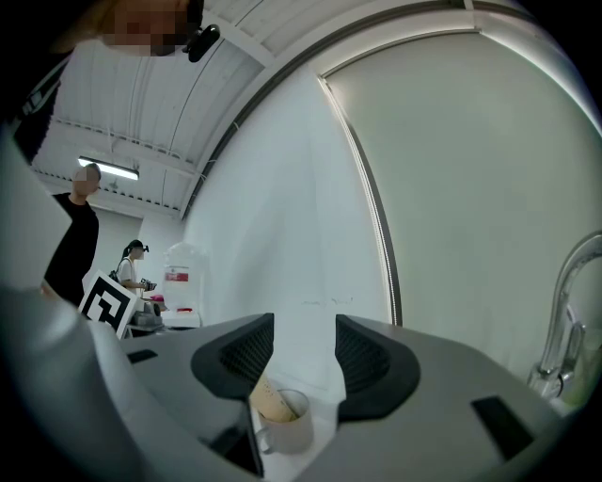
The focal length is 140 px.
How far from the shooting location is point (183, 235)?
2.761m

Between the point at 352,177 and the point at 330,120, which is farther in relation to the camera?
the point at 330,120

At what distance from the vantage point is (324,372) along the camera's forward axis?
22.5 centimetres

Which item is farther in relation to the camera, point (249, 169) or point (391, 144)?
point (249, 169)

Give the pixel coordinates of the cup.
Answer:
(285, 420)

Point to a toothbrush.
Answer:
(267, 398)

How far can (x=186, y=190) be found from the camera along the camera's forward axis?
7.955 ft

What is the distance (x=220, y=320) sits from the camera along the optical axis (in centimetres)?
59.0

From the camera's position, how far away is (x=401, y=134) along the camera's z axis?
38.5cm

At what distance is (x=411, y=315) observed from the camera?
0.287m

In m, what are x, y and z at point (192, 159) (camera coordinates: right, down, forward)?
(-1.787, -1.332, 1.774)

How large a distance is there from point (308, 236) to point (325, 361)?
26.7cm

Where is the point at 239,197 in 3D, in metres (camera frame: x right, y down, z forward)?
(-0.327, -0.230, 0.683)

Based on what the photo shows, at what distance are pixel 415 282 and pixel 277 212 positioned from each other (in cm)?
43.8

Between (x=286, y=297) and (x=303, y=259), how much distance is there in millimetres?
105

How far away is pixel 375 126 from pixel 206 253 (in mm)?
1245

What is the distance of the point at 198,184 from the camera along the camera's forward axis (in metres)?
2.152

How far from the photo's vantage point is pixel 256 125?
873mm

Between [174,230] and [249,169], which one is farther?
[174,230]
